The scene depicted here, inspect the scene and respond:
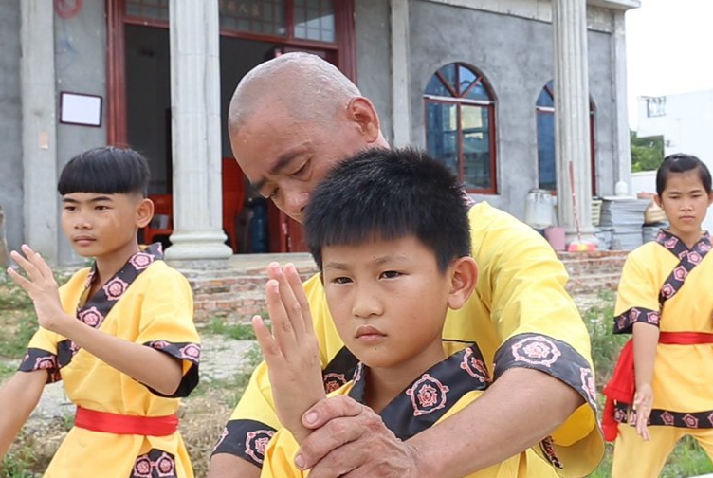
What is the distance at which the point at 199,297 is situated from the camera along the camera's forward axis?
28.8ft

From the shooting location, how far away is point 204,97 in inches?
376

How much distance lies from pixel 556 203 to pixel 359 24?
4.27 m

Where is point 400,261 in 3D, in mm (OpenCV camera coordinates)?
(68, 34, 1497)

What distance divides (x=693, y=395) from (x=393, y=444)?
356cm

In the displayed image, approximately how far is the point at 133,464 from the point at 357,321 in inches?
69.6

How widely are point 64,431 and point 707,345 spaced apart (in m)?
3.31

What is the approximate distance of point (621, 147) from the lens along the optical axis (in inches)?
687

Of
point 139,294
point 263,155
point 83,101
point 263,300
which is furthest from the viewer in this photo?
point 83,101

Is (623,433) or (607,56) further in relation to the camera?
(607,56)

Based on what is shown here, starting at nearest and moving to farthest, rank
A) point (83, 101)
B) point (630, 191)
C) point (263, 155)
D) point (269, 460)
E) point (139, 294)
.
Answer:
point (269, 460) → point (263, 155) → point (139, 294) → point (83, 101) → point (630, 191)

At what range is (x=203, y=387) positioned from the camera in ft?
20.0

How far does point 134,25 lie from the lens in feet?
39.0

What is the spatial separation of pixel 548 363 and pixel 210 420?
14.0 feet

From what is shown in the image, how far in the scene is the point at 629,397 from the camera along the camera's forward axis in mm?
4587

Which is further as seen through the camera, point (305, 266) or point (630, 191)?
point (630, 191)

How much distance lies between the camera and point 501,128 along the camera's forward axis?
1559 cm

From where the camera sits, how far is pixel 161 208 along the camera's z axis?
14.3m

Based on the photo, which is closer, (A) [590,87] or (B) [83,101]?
(B) [83,101]

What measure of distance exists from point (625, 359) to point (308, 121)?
324 cm

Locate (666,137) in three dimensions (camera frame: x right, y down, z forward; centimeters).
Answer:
(1040, -339, 3230)

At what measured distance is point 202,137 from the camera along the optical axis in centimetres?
948

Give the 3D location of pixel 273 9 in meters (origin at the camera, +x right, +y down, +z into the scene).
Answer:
(-1.10, -3.06, 12.87)
